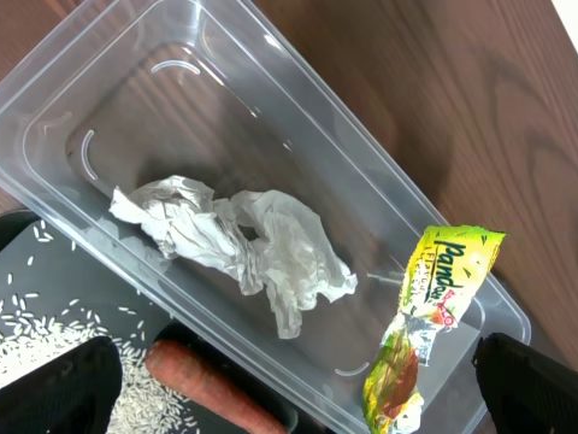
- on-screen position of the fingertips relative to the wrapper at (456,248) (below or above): below
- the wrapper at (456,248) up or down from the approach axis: down
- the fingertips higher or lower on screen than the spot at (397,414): higher
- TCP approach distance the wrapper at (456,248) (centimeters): 13
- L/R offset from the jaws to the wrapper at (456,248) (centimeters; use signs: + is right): 10
